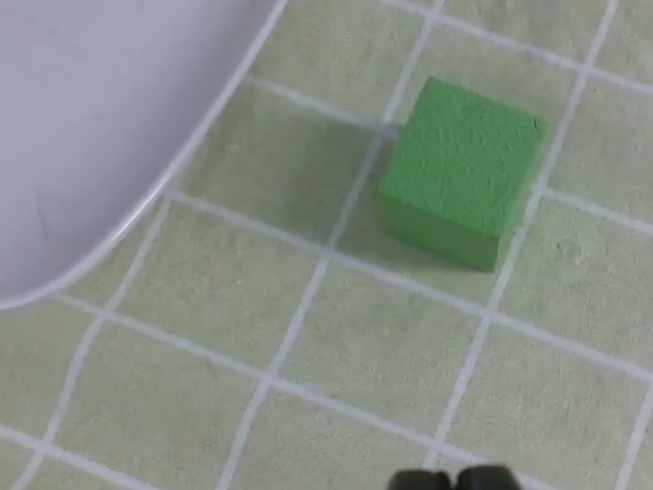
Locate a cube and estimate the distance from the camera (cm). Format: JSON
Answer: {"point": [464, 171], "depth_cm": 27}
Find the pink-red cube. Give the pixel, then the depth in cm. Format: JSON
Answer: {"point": null, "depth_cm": null}
